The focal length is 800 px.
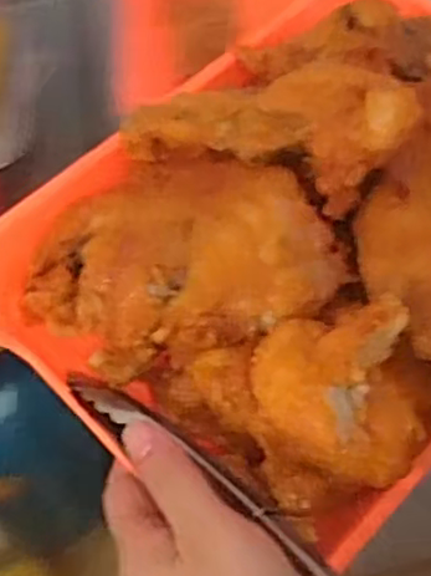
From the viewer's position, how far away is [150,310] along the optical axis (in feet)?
1.092

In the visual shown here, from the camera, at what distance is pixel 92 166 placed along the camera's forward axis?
379 mm

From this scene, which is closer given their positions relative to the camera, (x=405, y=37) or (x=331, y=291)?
(x=331, y=291)

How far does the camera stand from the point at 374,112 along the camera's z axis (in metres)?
0.314

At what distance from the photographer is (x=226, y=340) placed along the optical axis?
0.338 metres

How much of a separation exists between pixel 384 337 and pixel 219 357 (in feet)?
0.229

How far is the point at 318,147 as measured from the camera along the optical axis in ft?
1.052

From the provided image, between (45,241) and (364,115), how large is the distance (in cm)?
15.7

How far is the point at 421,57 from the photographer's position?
38.8 centimetres

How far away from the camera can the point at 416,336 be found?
0.321 m

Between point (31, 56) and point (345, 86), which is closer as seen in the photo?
point (345, 86)

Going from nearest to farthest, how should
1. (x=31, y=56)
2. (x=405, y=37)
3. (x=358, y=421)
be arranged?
1. (x=358, y=421)
2. (x=405, y=37)
3. (x=31, y=56)

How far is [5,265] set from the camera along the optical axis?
1.206ft

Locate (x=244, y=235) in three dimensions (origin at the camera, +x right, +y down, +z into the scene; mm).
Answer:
(12, -22, 330)

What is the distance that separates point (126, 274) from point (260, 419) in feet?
0.263

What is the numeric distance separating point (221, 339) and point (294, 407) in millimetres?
51

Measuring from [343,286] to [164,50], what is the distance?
18.68 inches

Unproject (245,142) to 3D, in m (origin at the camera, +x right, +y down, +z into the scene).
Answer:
(0.012, -0.061, 0.331)

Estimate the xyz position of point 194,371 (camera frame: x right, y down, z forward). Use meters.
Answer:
(-0.009, 0.034, 0.340)

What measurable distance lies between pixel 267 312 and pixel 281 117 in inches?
3.23

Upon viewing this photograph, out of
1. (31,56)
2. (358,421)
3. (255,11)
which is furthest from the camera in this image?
(255,11)

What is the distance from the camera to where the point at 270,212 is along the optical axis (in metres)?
0.331

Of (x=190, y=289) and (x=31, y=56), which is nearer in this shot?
(x=190, y=289)
